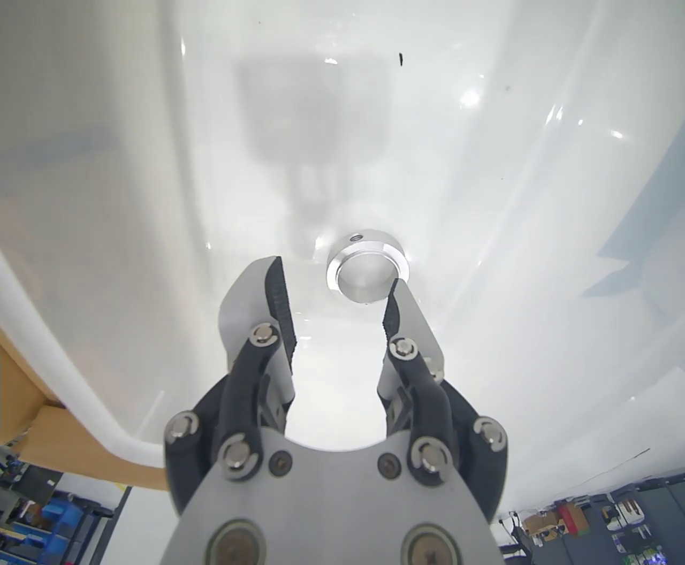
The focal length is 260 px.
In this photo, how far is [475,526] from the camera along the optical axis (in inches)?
1.95

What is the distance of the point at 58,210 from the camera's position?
91 millimetres

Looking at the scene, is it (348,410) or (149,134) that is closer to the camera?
(149,134)

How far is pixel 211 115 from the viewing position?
0.115m

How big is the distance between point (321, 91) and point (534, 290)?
185 mm

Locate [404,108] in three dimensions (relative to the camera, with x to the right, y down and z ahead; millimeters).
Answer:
(32, -81, 114)

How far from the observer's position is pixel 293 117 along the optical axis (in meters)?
0.116

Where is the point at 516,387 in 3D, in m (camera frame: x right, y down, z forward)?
(0.192, 0.106, 0.261)

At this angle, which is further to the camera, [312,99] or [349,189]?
[349,189]

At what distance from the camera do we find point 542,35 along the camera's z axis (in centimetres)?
9.5

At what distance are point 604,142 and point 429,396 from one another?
16.0 centimetres

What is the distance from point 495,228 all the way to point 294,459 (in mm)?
157

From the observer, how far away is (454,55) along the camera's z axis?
102 millimetres

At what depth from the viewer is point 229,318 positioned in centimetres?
9.6

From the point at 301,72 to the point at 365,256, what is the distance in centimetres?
9.4

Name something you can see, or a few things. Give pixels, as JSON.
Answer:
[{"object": "silver metal collar ring", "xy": [367, 264]}]

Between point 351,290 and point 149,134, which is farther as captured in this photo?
point 351,290

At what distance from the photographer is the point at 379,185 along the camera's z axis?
134mm
